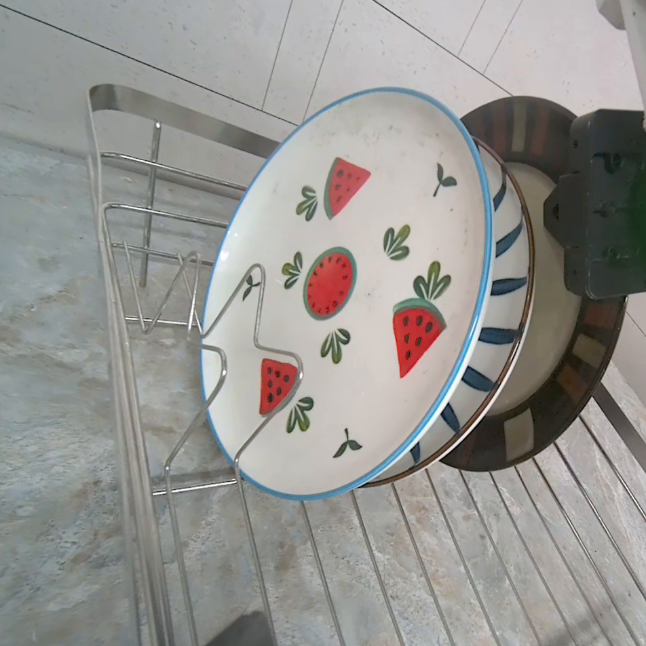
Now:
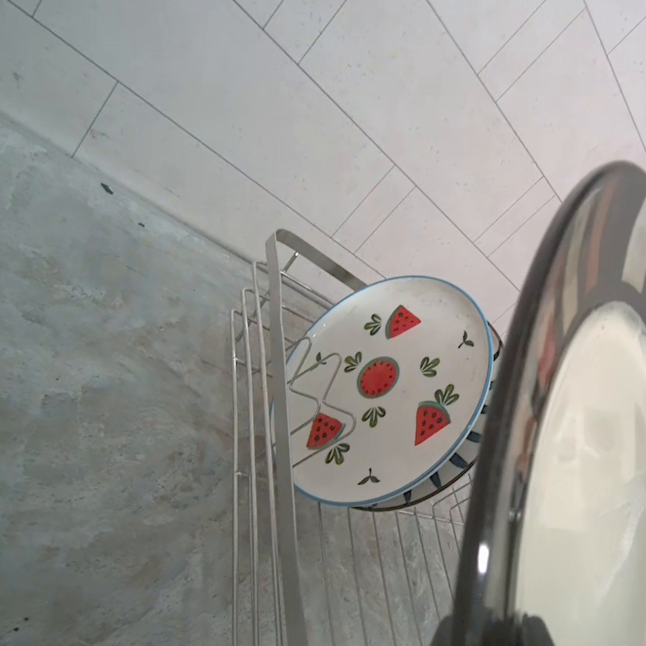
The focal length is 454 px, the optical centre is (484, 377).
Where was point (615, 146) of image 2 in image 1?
out of view
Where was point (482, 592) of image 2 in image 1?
moved
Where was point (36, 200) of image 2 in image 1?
out of view
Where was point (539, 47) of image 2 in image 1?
out of view
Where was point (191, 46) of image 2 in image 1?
out of view
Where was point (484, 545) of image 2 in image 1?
moved
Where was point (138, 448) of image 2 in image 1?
[20, 498]
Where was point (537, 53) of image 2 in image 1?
out of view
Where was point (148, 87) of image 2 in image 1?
out of view
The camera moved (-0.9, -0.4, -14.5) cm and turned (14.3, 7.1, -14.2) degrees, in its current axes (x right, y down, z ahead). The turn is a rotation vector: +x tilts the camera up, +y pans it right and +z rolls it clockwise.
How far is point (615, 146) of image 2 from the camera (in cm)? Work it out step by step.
Same point in image 1: out of view, so can't triangulate
Depth by eye ~ 63.7 cm
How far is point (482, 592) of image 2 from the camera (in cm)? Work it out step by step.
Same point in image 1: it moved, so can't triangulate
Depth by eye ~ 6.7 cm
